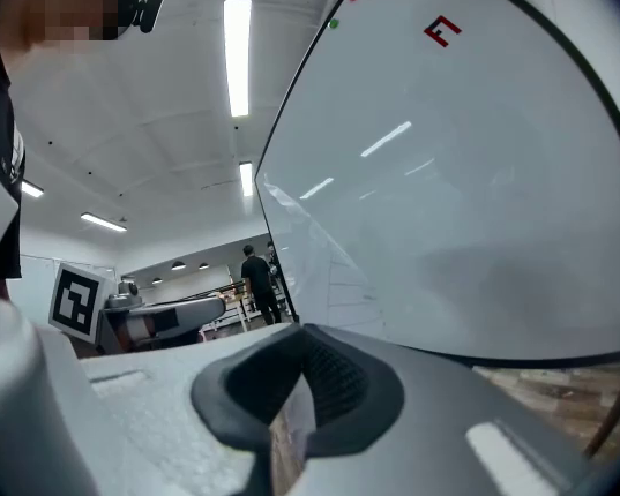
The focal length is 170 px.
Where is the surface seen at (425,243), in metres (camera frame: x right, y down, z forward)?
(0.216, -0.005, 0.296)

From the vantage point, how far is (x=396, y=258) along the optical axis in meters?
0.354

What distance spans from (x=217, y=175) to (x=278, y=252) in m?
3.895

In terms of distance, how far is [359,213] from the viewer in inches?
16.27

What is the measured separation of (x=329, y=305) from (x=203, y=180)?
175.93 inches

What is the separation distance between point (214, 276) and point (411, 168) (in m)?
6.275

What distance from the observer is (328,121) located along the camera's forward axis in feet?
1.354

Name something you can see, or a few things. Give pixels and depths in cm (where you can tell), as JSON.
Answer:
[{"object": "paper", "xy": [321, 254], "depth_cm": 60.6}, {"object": "board", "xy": [476, 173]}]

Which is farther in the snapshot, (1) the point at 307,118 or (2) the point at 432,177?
(1) the point at 307,118

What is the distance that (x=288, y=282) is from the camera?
0.958 metres

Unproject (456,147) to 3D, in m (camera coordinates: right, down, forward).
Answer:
(0.232, -0.154, 0.202)

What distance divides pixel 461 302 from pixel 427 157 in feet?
0.866

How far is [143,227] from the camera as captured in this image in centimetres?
373.0

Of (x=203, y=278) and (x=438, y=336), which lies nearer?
(x=438, y=336)

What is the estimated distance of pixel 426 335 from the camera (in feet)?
1.070

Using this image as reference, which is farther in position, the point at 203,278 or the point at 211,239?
the point at 203,278

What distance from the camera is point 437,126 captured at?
0.214 m

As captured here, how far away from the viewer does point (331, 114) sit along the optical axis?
395 millimetres
